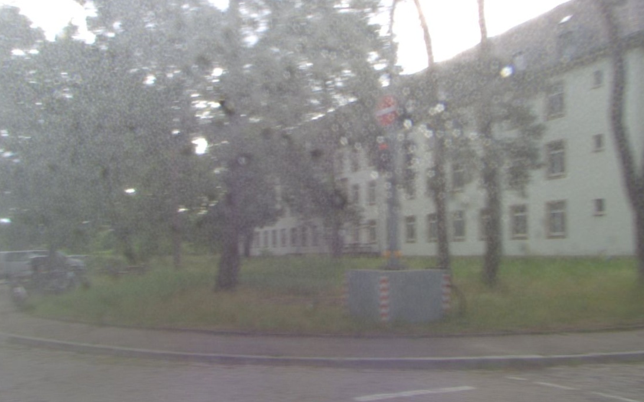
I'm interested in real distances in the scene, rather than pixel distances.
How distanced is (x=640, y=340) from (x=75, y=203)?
23898 mm

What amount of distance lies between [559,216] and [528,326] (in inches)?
1101

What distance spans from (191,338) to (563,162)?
33.7 m

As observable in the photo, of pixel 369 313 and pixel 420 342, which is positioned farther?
pixel 369 313

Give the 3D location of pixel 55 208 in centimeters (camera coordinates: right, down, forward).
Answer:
(-1298, 38, 2763)

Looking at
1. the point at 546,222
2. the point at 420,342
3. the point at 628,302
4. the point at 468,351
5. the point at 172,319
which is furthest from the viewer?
the point at 546,222

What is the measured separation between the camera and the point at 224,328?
34.3ft

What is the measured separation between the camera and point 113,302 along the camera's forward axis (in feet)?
41.9

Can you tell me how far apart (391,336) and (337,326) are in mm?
973

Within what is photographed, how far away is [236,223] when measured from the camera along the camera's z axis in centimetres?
1772

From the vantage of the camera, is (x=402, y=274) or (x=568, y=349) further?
(x=402, y=274)

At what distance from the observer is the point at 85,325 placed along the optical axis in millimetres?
11571

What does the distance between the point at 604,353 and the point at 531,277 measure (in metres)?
14.0

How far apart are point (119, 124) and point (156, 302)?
15.0 ft

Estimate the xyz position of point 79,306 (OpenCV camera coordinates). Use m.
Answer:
(-6.04, 2.50, 13.93)

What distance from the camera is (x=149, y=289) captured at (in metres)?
15.9

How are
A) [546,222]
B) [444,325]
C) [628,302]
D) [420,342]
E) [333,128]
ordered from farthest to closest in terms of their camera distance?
[546,222] > [333,128] > [628,302] > [444,325] > [420,342]

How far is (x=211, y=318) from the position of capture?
437 inches

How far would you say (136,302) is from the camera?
13.5 meters

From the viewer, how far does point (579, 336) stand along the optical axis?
32.5 feet

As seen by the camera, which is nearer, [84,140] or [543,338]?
[543,338]

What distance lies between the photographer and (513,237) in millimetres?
39048

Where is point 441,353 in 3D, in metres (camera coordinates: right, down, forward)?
(1.75, 2.17, 8.52)
